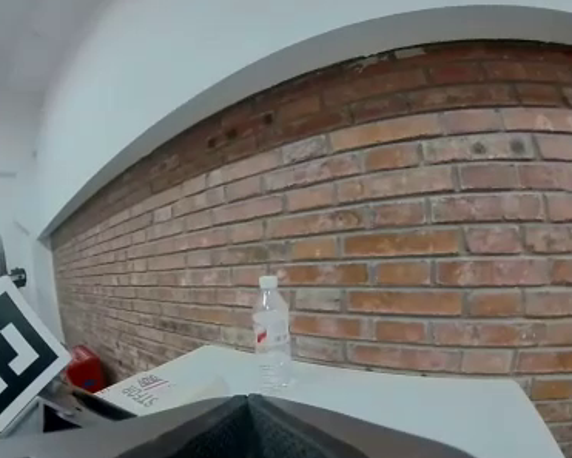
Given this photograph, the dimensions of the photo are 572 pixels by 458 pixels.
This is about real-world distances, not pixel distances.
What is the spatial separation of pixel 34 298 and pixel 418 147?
2959mm

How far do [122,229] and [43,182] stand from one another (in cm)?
118.1

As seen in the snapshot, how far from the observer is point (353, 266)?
0.496m

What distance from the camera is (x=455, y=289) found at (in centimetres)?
40.6

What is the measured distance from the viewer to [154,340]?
2.589 feet

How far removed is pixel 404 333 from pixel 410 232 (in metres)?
0.206

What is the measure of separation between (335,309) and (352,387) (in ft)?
0.566

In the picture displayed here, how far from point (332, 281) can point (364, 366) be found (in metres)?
0.206

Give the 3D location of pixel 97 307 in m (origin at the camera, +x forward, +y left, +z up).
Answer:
(1.072, 1.133, -0.432)

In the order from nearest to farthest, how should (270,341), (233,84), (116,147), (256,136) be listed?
(270,341) → (233,84) → (256,136) → (116,147)

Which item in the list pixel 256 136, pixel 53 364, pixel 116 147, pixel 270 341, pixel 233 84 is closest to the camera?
pixel 53 364

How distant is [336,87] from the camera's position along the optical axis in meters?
0.543

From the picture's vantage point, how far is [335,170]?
533 mm

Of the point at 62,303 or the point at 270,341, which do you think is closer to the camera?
the point at 270,341

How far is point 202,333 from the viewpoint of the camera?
668 millimetres

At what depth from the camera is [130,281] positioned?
88.5cm

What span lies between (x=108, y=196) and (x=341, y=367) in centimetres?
127.4

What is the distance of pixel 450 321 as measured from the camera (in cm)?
40.0

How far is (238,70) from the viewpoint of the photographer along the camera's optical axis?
1.601ft

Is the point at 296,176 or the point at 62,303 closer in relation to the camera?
the point at 296,176

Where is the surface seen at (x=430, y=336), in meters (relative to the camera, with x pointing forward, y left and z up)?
(0.412, -0.302, -0.202)

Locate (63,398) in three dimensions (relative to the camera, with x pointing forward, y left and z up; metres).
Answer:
(0.082, 0.142, -0.103)

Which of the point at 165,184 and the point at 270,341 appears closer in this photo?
the point at 270,341
